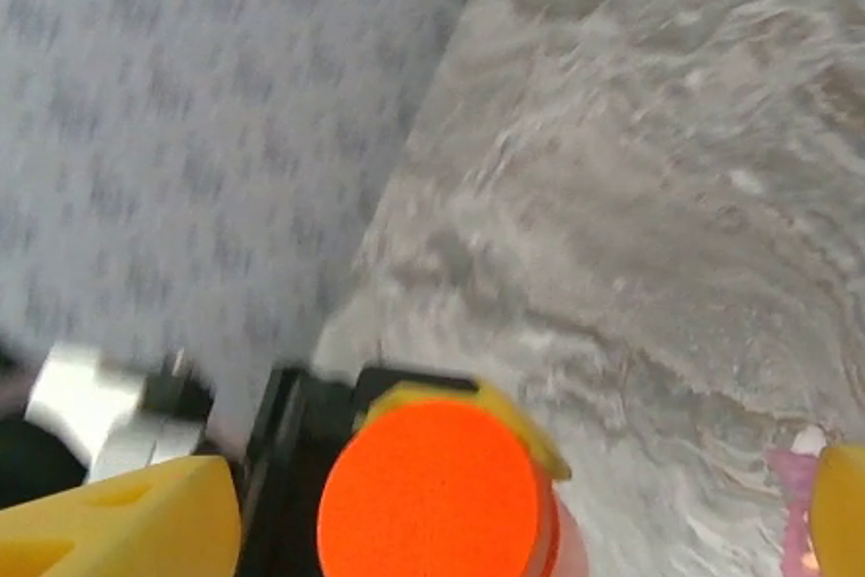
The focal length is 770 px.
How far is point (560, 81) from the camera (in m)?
0.712
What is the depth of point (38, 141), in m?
0.676
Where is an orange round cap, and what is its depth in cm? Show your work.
Location: (437, 515)
Endpoints: (323, 491), (542, 551)
Span in the image = sqrt((542 - 323)^2 + (551 - 491)^2) = 227 px
Real span: about 4.9 cm
Distance from the camera = focal length * real span / span in the image = 770 * 4.9 / 227 = 16.6 cm
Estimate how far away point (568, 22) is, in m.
0.746
